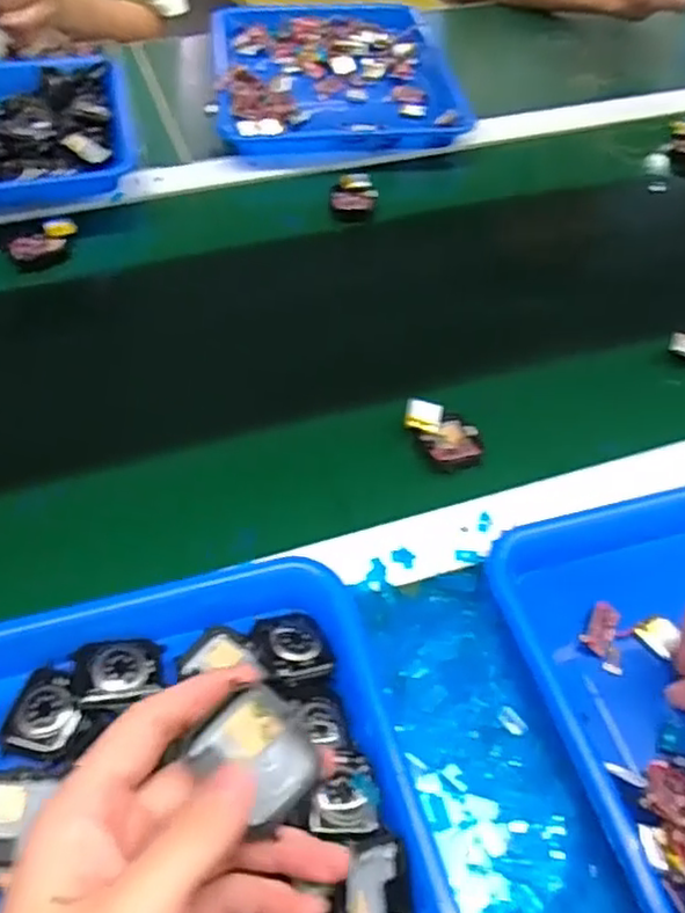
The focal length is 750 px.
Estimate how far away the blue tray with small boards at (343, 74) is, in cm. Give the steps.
Endpoints: (217, 119), (473, 114)
Real span ≈ 27.4 cm
Span in pixels = √((473 - 217)² + (119 - 114)²) = 256 px
Depth = focal length × real span / span in pixels = 750 × 27.4 / 256 = 80.3 cm
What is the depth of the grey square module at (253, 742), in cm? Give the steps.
Endpoints: (214, 712), (303, 799)
Real span ≈ 4.4 cm
Span in pixels = √((303 - 214)² + (799 - 712)²) = 124 px
Depth = focal length × real span / span in pixels = 750 × 4.4 / 124 = 26.6 cm
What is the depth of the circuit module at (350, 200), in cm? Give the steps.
Endpoints: (329, 197), (378, 197)
Real span ≈ 4.4 cm
Span in pixels = 378 - 329 = 49 px
Depth = focal length × real span / span in pixels = 750 × 4.4 / 49 = 67.3 cm
